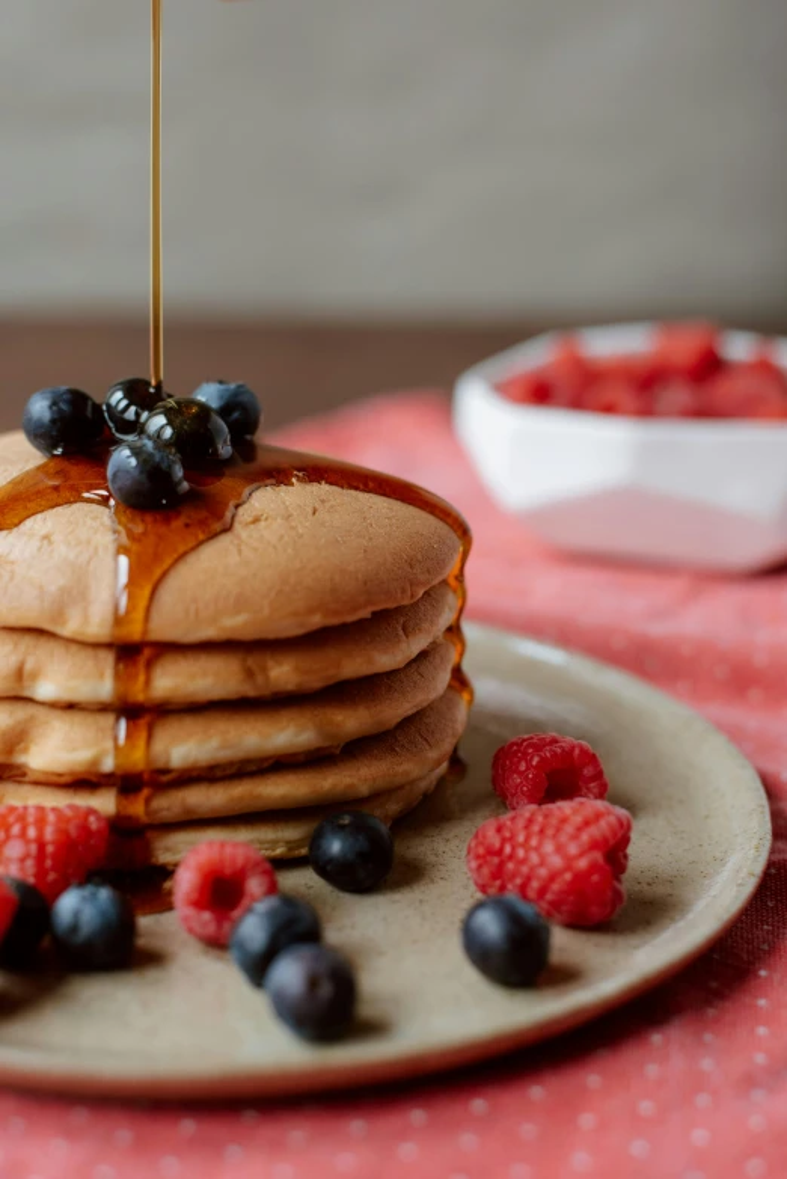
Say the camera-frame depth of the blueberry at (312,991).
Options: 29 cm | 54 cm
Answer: 29 cm
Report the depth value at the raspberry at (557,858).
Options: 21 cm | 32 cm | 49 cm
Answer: 32 cm
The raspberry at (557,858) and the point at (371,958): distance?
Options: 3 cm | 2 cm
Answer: 3 cm
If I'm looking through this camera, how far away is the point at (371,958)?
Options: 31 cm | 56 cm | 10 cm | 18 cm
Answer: 31 cm
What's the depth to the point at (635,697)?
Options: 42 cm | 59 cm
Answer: 42 cm
